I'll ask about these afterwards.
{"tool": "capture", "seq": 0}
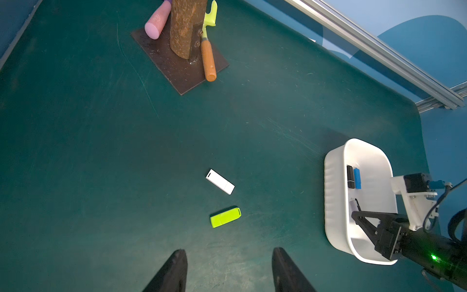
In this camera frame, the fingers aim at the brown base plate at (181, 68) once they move up.
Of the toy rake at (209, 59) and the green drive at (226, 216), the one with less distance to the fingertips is the green drive.
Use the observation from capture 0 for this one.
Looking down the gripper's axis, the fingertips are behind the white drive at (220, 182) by 18.3 centimeters.
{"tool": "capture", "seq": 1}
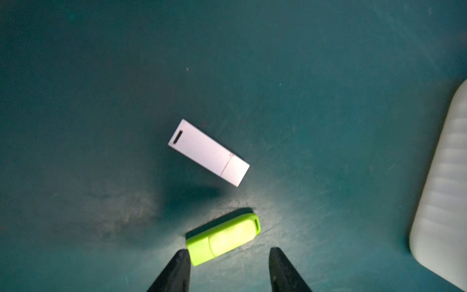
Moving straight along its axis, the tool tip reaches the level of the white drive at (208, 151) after 3.8 centimeters.
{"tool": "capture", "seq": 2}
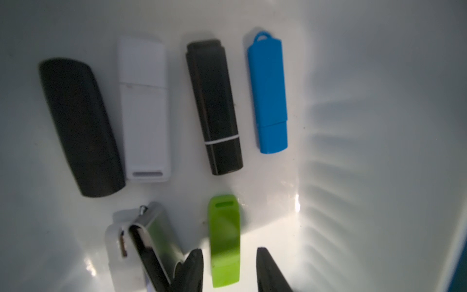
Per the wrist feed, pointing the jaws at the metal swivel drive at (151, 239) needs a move up.
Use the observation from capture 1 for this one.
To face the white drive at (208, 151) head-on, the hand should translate 1.6 centimeters to the left and 3.7 centimeters up.
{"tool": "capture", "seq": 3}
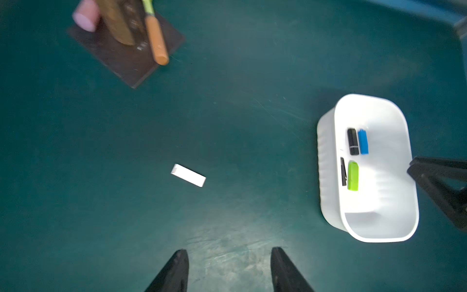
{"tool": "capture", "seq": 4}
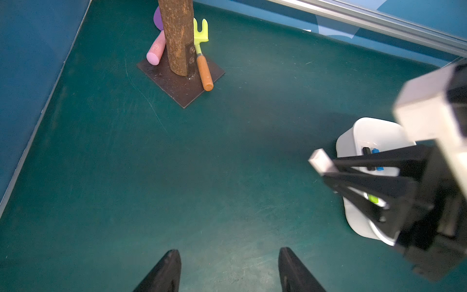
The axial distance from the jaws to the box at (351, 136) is 26.1 centimeters.
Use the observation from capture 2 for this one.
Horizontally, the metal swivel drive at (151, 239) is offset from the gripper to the left.
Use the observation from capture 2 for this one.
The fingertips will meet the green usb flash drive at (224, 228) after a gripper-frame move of 0.4 centimeters to the left, 0.9 centimeters up and 0.4 centimeters forward.
